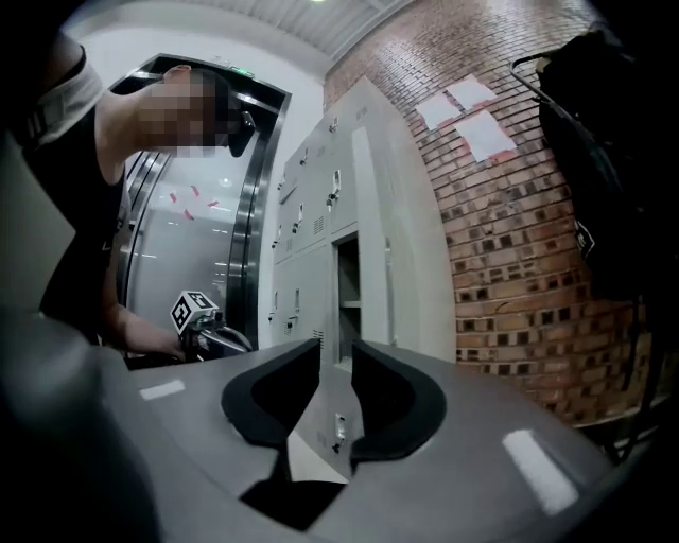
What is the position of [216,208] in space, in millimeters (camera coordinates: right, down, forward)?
(-949, -461, 1029)

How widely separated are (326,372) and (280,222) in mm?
926

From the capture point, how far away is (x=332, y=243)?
592mm

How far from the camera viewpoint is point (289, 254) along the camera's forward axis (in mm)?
855

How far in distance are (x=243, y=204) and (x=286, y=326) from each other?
40.12 inches

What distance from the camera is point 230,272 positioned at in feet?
3.255

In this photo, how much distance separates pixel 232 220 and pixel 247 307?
685 millimetres

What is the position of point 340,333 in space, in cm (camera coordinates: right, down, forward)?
(0.4, 22.7, 52.7)

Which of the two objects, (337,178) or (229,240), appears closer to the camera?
(337,178)

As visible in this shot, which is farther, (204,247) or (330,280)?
(204,247)

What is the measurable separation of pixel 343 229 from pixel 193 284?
1.054 m

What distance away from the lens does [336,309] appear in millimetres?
544

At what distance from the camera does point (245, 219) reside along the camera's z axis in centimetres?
111.5

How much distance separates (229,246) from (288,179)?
0.652m

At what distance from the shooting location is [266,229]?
3.568 ft

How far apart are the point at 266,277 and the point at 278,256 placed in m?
0.174

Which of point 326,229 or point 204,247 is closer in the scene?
point 326,229

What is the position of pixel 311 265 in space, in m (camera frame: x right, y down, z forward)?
(-0.117, -0.008, 0.671)

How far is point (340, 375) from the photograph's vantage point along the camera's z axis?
0.467 meters

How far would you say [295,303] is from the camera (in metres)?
0.735

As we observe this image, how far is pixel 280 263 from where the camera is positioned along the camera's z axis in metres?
0.927
